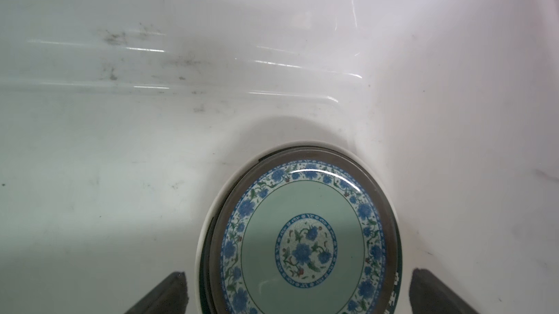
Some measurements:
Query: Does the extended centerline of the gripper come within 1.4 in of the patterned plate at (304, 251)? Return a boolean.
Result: False
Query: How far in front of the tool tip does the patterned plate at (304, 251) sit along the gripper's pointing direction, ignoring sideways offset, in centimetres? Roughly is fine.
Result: 7 cm.
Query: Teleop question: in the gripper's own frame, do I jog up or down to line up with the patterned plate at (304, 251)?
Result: Down.
